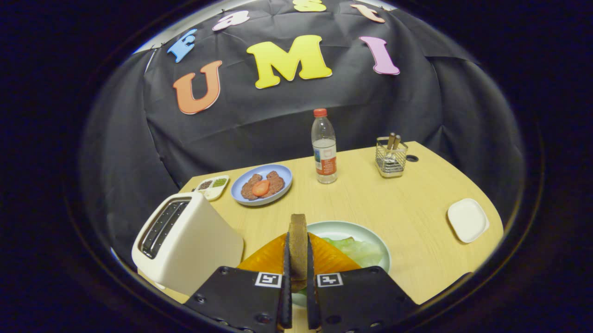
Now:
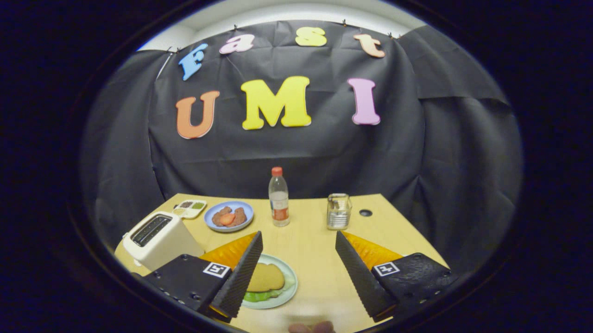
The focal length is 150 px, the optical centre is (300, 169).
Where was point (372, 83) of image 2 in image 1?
[383, 41]
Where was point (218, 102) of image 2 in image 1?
[223, 69]
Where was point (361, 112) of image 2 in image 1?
[380, 64]
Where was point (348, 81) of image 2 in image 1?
[360, 38]
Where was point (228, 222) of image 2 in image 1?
[263, 192]
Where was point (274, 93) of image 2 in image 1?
[286, 51]
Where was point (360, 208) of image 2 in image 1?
[403, 156]
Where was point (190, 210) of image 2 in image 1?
[211, 190]
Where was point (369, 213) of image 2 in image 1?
[415, 159]
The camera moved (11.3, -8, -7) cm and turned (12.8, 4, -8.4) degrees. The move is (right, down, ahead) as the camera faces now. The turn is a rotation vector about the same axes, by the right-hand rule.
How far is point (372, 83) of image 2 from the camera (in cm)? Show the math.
Same point in image 1: (383, 41)
Lens distortion: too large to triangulate
Depth by eye ≈ 62.7 cm
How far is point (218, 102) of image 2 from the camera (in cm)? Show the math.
Same point in image 1: (223, 69)
Lens distortion: too large to triangulate
Depth by eye ≈ 66.7 cm
